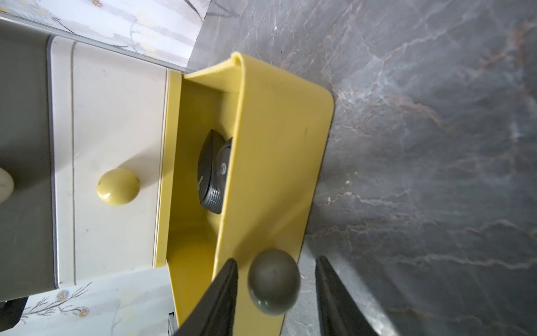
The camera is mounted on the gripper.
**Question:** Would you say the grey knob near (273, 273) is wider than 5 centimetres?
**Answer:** No.

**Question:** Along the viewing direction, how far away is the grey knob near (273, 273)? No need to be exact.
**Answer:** 9 centimetres.

